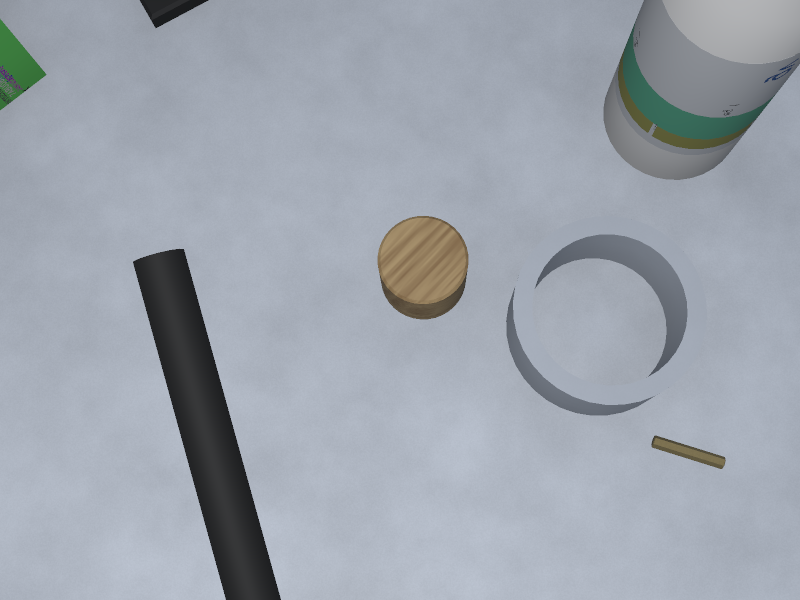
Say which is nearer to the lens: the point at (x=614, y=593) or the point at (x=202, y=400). the point at (x=202, y=400)
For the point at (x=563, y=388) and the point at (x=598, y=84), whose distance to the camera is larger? The point at (x=598, y=84) is more distant.
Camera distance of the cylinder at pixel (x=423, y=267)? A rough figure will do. About 54 cm.
